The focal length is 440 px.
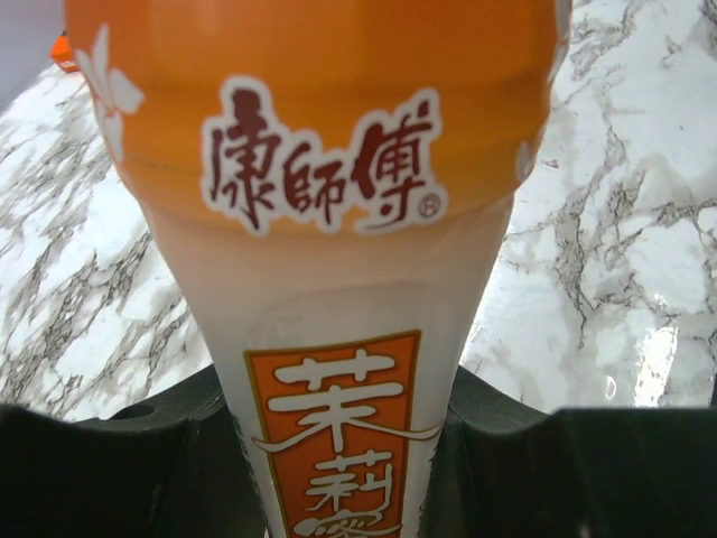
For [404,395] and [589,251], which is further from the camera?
[589,251]

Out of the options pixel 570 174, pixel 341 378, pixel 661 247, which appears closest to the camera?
pixel 341 378

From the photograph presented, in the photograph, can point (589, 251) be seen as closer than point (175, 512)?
No

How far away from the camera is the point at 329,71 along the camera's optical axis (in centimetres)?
4.1

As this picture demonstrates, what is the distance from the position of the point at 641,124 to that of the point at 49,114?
56.6 centimetres

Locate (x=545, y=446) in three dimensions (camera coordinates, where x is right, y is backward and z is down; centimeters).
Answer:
(1.6, -3.8, 1.5)

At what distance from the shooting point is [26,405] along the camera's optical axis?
303 mm

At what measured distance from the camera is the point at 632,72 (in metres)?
0.31

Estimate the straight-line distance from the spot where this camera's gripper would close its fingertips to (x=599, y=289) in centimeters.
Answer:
17.1

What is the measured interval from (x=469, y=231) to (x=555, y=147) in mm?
279

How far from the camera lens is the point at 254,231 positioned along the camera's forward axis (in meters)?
0.05

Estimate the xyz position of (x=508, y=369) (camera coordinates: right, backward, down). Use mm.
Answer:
(80, -238, 52)

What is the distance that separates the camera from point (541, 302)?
25.0 cm

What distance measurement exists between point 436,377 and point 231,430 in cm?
4.0

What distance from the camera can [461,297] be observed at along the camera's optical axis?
6.3cm

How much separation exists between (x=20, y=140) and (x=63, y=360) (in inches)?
11.70

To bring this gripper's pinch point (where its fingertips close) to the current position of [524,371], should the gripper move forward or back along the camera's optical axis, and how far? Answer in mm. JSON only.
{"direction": "forward", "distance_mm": 86}

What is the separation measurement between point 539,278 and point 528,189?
65 mm

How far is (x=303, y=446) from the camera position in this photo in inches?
2.84

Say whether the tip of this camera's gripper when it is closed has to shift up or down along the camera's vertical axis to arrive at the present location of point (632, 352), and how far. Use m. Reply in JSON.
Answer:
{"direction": "down", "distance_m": 0.022}

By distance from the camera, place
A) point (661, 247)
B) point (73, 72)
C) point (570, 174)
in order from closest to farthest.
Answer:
point (661, 247) → point (570, 174) → point (73, 72)

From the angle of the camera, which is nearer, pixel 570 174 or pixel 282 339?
pixel 282 339

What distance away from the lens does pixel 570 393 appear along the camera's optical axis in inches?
8.84

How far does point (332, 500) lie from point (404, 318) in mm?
45

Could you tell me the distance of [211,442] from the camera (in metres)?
0.07

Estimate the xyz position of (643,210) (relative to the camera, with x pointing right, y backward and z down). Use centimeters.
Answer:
(16.9, -26.1, -3.9)

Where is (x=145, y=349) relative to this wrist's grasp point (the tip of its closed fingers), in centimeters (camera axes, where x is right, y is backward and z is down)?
(-14.3, -15.2, 3.3)
